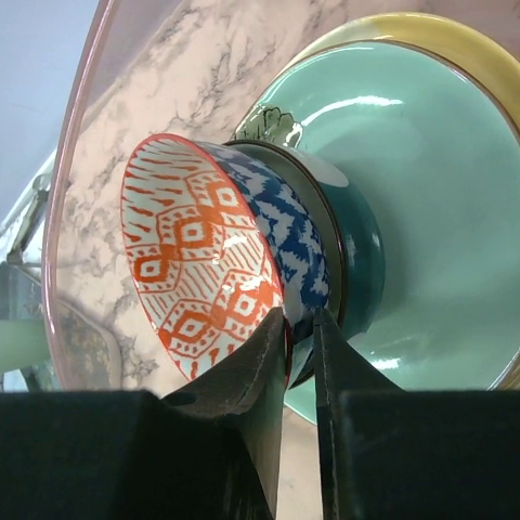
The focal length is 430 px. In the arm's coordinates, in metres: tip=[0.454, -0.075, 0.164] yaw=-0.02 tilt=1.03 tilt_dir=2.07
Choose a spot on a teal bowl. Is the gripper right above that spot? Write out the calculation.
Teal bowl: at (363, 249)
Going straight down, the gripper lands at: (359, 306)
Offset right in the picture ≈ 0.002 m
Offset up in the picture ≈ 0.023 m
Picture right, in the arm's axes = (cos(yaw), sin(yaw)) = (cos(-0.02), sin(-0.02)) = (1.000, -0.020)
Picture up, in the arm's axes = (-sin(yaw), cos(yaw)) = (0.020, 1.000)
Move = offset right × picture right + offset up × picture up = 0.002 × (1.000, -0.020) + 0.023 × (0.020, 1.000) = (0.002, 0.023) m
Target = tip + move = (0.454, -0.075) + (0.002, 0.023) = (0.456, -0.052) m
Length of the move = √(0.002² + 0.023²) = 0.023 m
Lined up (within 0.02 m)? 0.023 ≥ 0.02, so no
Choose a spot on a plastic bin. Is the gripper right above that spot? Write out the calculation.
Plastic bin: at (66, 174)
Going straight down, the gripper lands at: (359, 306)
Offset right in the picture ≈ -0.169 m
Offset up in the picture ≈ 0.069 m
Picture right, in the arm's axes = (cos(yaw), sin(yaw)) = (cos(-0.02), sin(-0.02)) = (1.000, -0.020)
Picture up, in the arm's axes = (-sin(yaw), cos(yaw)) = (0.020, 1.000)
Move = offset right × picture right + offset up × picture up = -0.169 × (1.000, -0.020) + 0.069 × (0.020, 1.000) = (-0.168, 0.072) m
Target = tip + move = (0.454, -0.075) + (-0.168, 0.072) = (0.286, -0.003) m
Length of the move = √((-0.168)² + 0.072²) = 0.183 m
Lined up (within 0.02 m)? 0.183 ≥ 0.02, so no
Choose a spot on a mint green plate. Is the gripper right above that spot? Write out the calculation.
Mint green plate: at (456, 206)
Going straight down, the gripper lands at: (359, 306)
Offset right in the picture ≈ 0.028 m
Offset up in the picture ≈ 0.042 m
Picture right, in the arm's axes = (cos(yaw), sin(yaw)) = (cos(-0.02), sin(-0.02)) = (1.000, -0.020)
Picture up, in the arm's axes = (-sin(yaw), cos(yaw)) = (0.020, 1.000)
Move = offset right × picture right + offset up × picture up = 0.028 × (1.000, -0.020) + 0.042 × (0.020, 1.000) = (0.029, 0.041) m
Target = tip + move = (0.454, -0.075) + (0.029, 0.041) = (0.483, -0.034) m
Length of the move = √(0.029² + 0.041²) = 0.050 m
Lined up (within 0.02 m)? 0.050 ≥ 0.02, so no
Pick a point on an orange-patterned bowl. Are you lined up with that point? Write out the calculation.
Orange-patterned bowl: at (197, 249)
Going straight down, the gripper lands at: (359, 306)
Offset right in the picture ≈ -0.075 m
Offset up in the picture ≈ 0.025 m
Picture right, in the arm's axes = (cos(yaw), sin(yaw)) = (cos(-0.02), sin(-0.02)) = (1.000, -0.020)
Picture up, in the arm's axes = (-sin(yaw), cos(yaw)) = (0.020, 1.000)
Move = offset right × picture right + offset up × picture up = -0.075 × (1.000, -0.020) + 0.025 × (0.020, 1.000) = (-0.074, 0.027) m
Target = tip + move = (0.454, -0.075) + (-0.074, 0.027) = (0.380, -0.048) m
Length of the move = √((-0.074)² + 0.027²) = 0.079 m
Lined up (within 0.02 m)? 0.079 ≥ 0.02, so no
